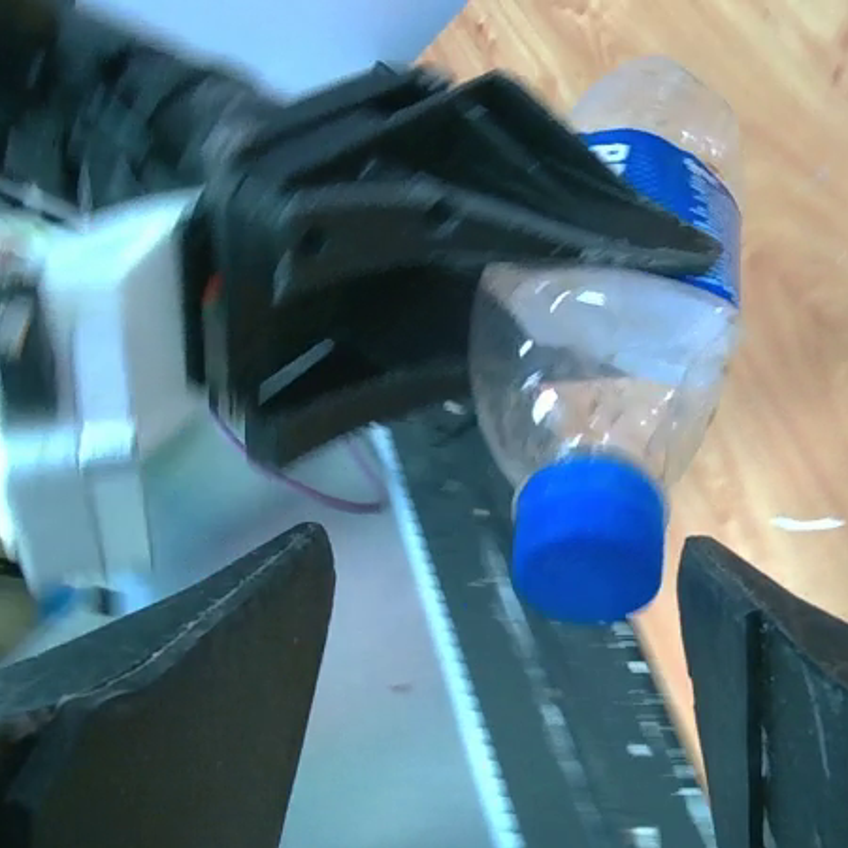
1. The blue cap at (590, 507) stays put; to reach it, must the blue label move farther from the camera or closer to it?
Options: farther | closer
closer
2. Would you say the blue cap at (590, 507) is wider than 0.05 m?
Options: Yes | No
No
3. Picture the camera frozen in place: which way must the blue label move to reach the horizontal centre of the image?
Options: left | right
left
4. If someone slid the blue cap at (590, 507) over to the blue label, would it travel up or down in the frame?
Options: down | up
up
